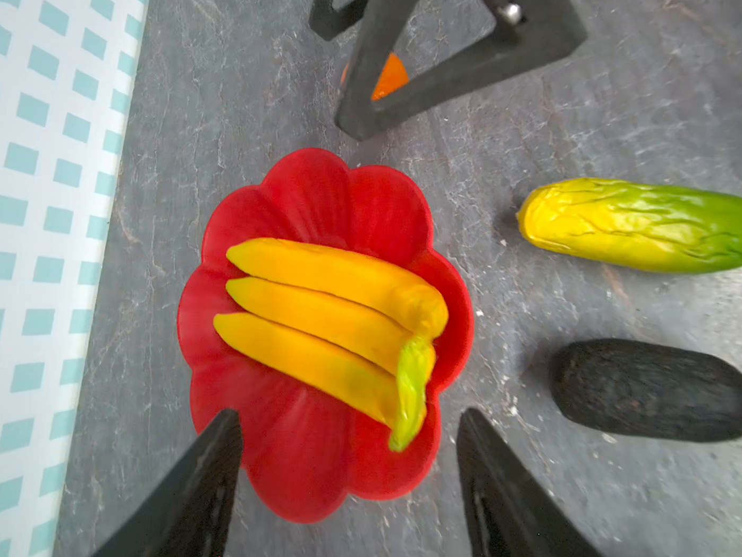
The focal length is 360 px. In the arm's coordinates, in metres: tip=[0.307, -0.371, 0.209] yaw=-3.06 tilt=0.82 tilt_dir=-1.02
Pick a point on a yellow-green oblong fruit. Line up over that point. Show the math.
Yellow-green oblong fruit: pixel (656, 229)
Where the gripper would land: (410, 391)
Gap right in the image ≈ 0.120 m
Gap up in the image ≈ 0.074 m
Image right, in the arm's axes = (cos(yaw), sin(yaw)) = (cos(-3.06), sin(-3.06)) = (-0.997, -0.082)
Image up, in the arm's axes = (-sin(yaw), cos(yaw)) = (0.082, -0.997)
Move = gap right * image right + gap up * image up = 0.120 * (-0.997, -0.082) + 0.074 * (0.082, -0.997) = (-0.114, -0.084) m
Target = tip + move = (0.307, -0.371) + (-0.114, -0.084) = (0.193, -0.455) m
Distance to move = sqrt((-0.114)^2 + (-0.084)^2) = 0.142 m
Lined up before moving (within 0.02 m)? 0.142 >= 0.02, so no
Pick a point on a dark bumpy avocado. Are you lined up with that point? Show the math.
Dark bumpy avocado: pixel (632, 388)
Where the gripper would land: (410, 391)
Gap right in the image ≈ 0.097 m
Gap up in the image ≈ -0.005 m
Image right, in the arm's axes = (cos(yaw), sin(yaw)) = (cos(-3.06), sin(-3.06)) = (-0.997, -0.082)
Image up, in the arm's axes = (-sin(yaw), cos(yaw)) = (0.082, -0.997)
Move = gap right * image right + gap up * image up = 0.097 * (-0.997, -0.082) + (-0.005) * (0.082, -0.997) = (-0.097, -0.003) m
Target = tip + move = (0.307, -0.371) + (-0.097, -0.003) = (0.210, -0.374) m
Distance to move = sqrt((-0.097)^2 + (-0.003)^2) = 0.097 m
Lined up (within 0.02 m)? 0.097 >= 0.02, so no
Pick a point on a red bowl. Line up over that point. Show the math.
Red bowl: pixel (316, 448)
Where the gripper would land: (410, 391)
Gap right in the image ≈ -0.106 m
Gap up in the image ≈ -0.061 m
Image right, in the arm's axes = (cos(yaw), sin(yaw)) = (cos(-3.06), sin(-3.06)) = (-0.997, -0.082)
Image up, in the arm's axes = (-sin(yaw), cos(yaw)) = (0.082, -0.997)
Move = gap right * image right + gap up * image up = -0.106 * (-0.997, -0.082) + (-0.061) * (0.082, -0.997) = (0.101, 0.070) m
Target = tip + move = (0.307, -0.371) + (0.101, 0.070) = (0.408, -0.301) m
Distance to move = sqrt(0.101^2 + 0.070^2) = 0.123 m
Lined up before moving (within 0.02 m)? 0.123 >= 0.02, so no
